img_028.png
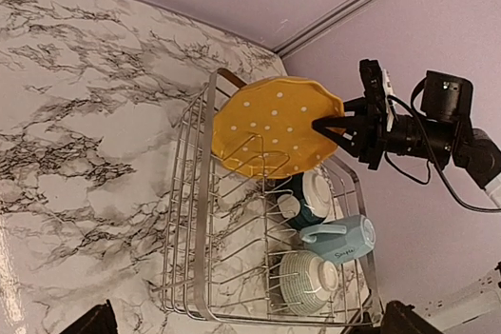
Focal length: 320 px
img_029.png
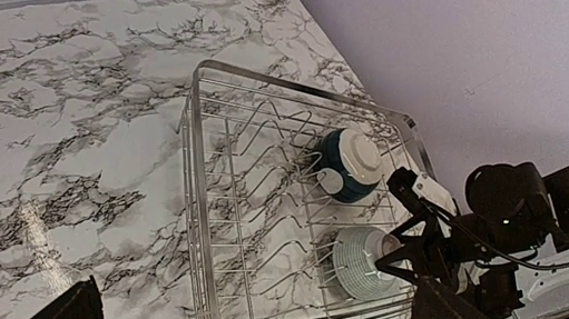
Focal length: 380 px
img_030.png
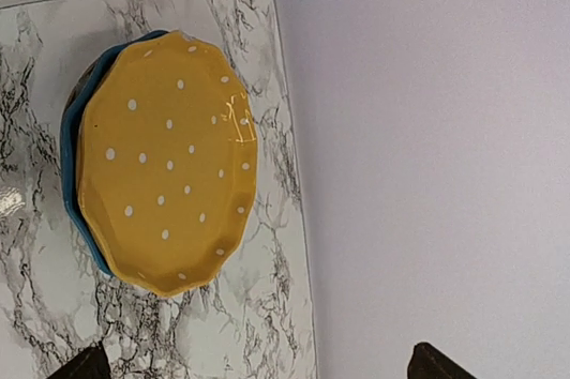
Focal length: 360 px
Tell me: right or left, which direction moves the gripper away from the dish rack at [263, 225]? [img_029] left
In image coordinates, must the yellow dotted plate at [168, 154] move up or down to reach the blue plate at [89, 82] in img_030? up
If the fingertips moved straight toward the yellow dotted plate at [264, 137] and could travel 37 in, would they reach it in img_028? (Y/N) Y
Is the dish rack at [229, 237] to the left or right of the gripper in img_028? left
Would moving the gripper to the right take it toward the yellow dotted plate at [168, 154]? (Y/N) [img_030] N
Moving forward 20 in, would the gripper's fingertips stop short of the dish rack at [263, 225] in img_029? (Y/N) N
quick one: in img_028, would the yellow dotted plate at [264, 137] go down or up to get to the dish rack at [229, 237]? down
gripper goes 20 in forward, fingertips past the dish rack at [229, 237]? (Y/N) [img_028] Y
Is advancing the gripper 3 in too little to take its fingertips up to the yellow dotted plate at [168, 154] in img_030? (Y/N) Y
